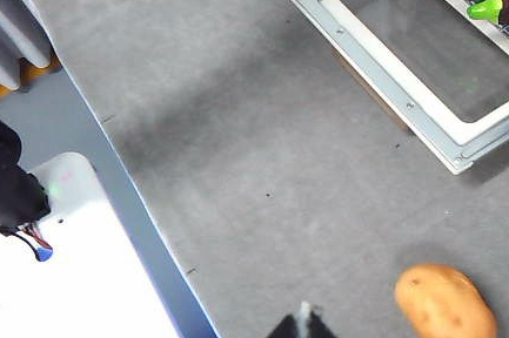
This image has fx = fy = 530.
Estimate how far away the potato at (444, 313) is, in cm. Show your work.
Actual size ≈ 5.9 cm
Edge pixels: (417, 332), (478, 291)
Size in pixels = √((478 - 417)² + (332 - 291)²) = 73 px
Distance = focal length · actual size / size in pixels = 530 · 5.9 / 73 = 42.8 cm
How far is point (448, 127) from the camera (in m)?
0.502
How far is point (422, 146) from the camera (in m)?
0.547
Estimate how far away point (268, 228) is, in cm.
52.8
